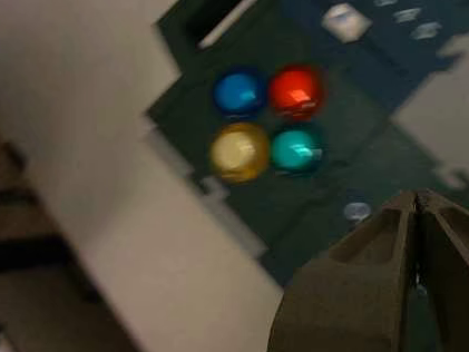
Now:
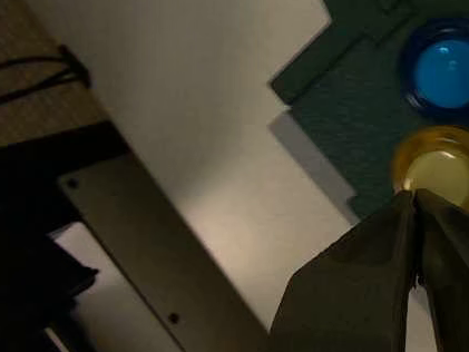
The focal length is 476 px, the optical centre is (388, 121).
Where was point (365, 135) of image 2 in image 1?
[197, 133]
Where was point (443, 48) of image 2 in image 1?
[231, 79]
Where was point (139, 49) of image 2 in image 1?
[69, 137]
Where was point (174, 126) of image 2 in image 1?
[88, 188]
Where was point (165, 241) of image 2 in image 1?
[68, 336]
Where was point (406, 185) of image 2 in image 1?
[216, 154]
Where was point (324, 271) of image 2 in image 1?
on the gripper
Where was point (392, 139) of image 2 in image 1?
[212, 134]
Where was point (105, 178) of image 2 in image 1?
[19, 281]
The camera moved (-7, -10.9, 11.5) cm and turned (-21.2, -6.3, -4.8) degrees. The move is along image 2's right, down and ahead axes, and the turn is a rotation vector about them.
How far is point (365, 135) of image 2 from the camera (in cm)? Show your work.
Match in image 1: (197, 133)
Lens distortion: small
Corrected for the turn = (197, 133) rotated by (21.2, 6.3, 4.8) degrees = (253, -62)
Parallax in y = -62 - 135 = -197 px
Pixels from centre = -62 - 121 = -183 px
Depth = (focal length * move down - pixels from centre * move ahead) / parallax = (476 * (-10.9) - (-183) * 11.5) / (-197) = (-5188.4 - (-2104.5)) / (-197) = -3083.9 / (-197) = 15.7 cm
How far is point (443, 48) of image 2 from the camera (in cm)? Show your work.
Match in image 1: (231, 79)
Lens distortion: small
Corrected for the turn = (231, 79) rotated by (21.2, 6.3, 4.8) degrees = (286, -122)
Parallax in y = -122 - 48 = -170 px
Pixels from centre = -122 - 121 = -243 px
Depth = (focal length * move down - pixels from centre * move ahead) / parallax = (476 * (-10.9) - (-243) * 11.5) / (-170) = (-5188.4 - (-2794.5)) / (-170) = -2393.9 / (-170) = 14.1 cm
